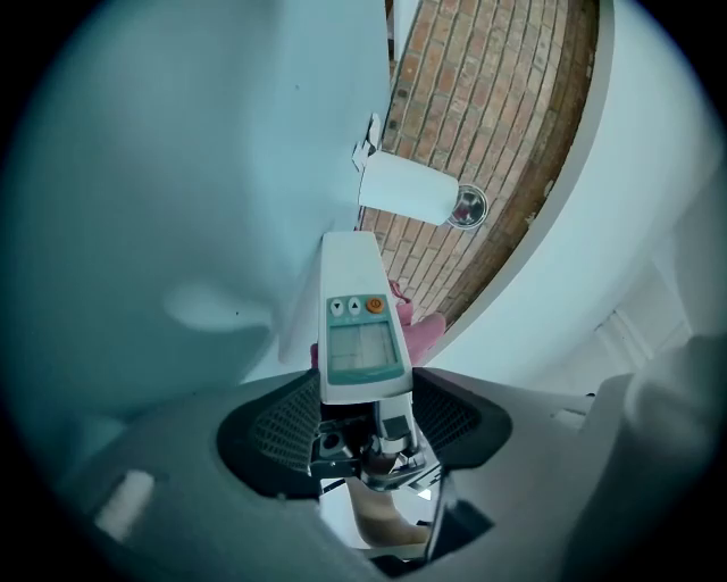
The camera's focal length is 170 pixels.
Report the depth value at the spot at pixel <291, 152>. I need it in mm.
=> About 78mm.
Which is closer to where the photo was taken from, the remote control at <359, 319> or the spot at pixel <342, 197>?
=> The remote control at <359, 319>.
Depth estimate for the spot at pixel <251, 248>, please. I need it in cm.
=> About 7cm.
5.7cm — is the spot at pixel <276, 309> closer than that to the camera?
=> No.
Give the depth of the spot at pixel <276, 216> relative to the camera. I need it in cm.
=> About 9cm.
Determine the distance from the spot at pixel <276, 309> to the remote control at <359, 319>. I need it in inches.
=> About 3in.
